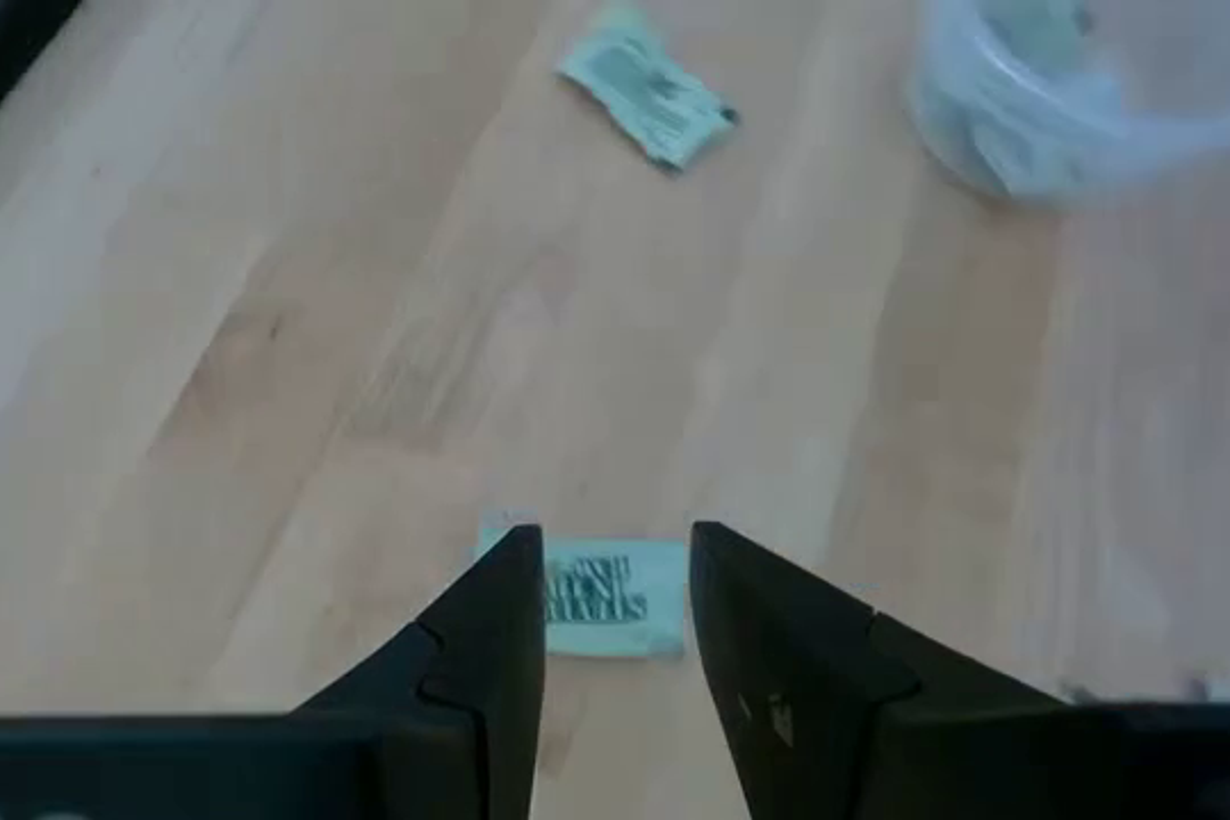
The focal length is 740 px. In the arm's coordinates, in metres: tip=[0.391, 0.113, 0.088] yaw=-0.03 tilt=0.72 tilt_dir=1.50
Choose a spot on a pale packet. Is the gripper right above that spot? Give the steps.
Pale packet: pixel (595, 602)
Spot straight below the gripper: (573, 612)
Gap right in the picture ≈ 0.006 m
Gap up in the picture ≈ 0.002 m
Picture right, in the arm's axes = (cos(yaw), sin(yaw)) = (cos(-0.03), sin(-0.03)) = (1.000, -0.030)
Picture up, in the arm's axes = (-sin(yaw), cos(yaw)) = (0.030, 1.000)
Move = gap right · picture right + gap up · picture up = 0.006 · (1.000, -0.030) + 0.002 · (0.030, 1.000) = (0.006, 0.002) m
New position = tip + move = (0.391, 0.113) + (0.006, 0.002) = (0.397, 0.115) m
Length of the move = √(0.006² + 0.002²) = 0.006 m
Lined up (within 0.02 m)? 0.006 < 0.02, so yes
